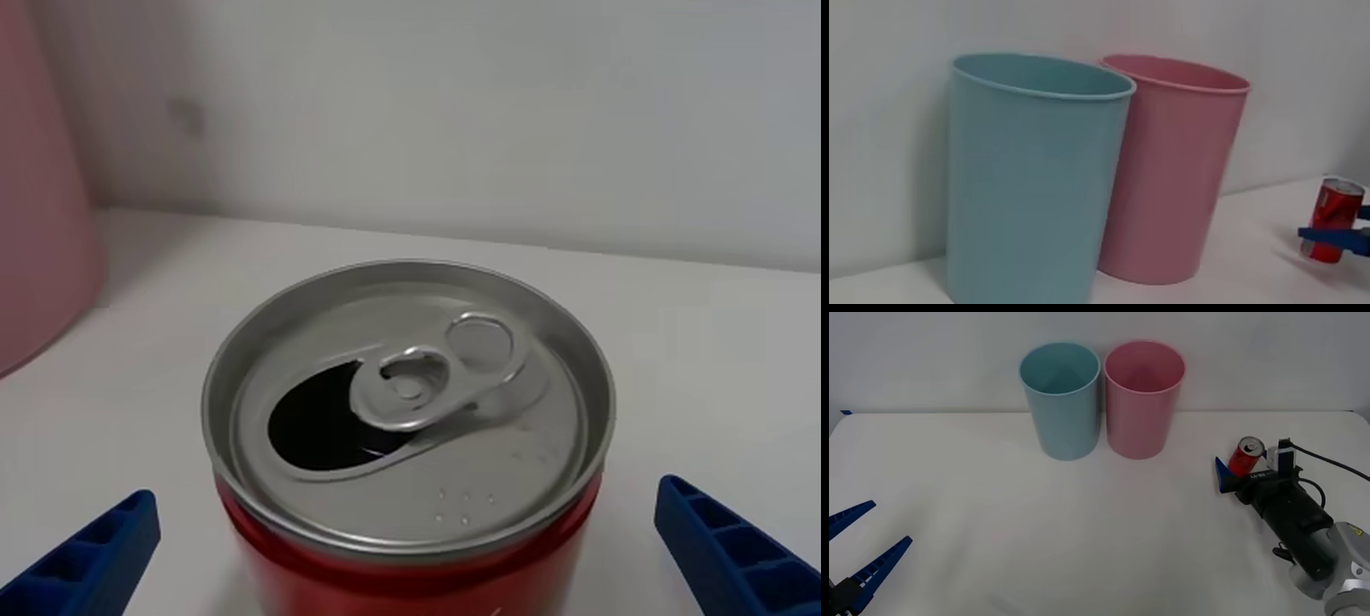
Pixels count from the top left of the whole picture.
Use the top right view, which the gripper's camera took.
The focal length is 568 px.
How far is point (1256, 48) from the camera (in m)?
0.792
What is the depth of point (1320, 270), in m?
0.717
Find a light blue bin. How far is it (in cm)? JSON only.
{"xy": [1034, 190], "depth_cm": 46.1}
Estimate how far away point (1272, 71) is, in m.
0.839
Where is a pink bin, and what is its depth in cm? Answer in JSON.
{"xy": [1171, 169], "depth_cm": 56.6}
